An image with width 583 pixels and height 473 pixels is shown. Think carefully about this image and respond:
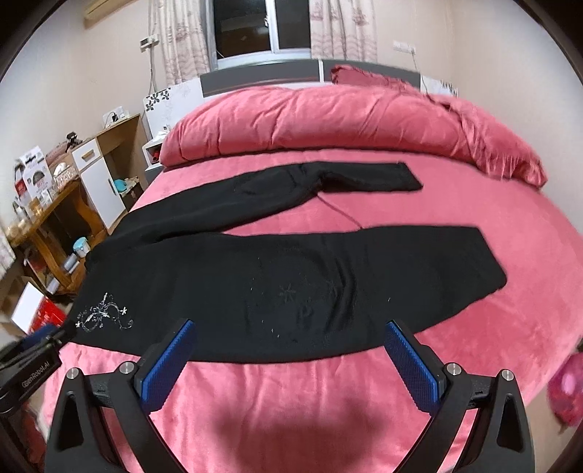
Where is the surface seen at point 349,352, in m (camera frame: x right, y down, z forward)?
(0.066, 0.111, 0.226)

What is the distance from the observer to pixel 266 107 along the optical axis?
58.4cm

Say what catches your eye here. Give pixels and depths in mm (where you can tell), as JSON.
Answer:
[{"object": "pink duvet", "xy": [346, 120], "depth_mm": 567}, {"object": "white cabinet", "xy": [98, 181]}, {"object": "pink bed", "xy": [291, 392], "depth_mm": 202}]

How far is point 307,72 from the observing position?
133.4cm

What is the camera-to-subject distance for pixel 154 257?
33.8cm

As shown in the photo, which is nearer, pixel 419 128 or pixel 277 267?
pixel 277 267

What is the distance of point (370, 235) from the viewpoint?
0.340 meters

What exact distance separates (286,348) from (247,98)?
753 mm

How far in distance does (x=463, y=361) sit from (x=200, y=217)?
0.465 metres

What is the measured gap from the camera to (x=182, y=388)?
20.3 centimetres

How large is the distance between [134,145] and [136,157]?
0.129 meters

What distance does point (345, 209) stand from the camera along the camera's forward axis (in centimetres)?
39.8

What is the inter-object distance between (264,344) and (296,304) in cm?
6.3

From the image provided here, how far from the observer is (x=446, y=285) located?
0.264m

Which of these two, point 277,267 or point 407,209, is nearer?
point 277,267

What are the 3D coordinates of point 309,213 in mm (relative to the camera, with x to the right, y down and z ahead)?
(35, -71, 397)

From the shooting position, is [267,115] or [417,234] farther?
[267,115]

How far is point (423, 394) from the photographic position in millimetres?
62
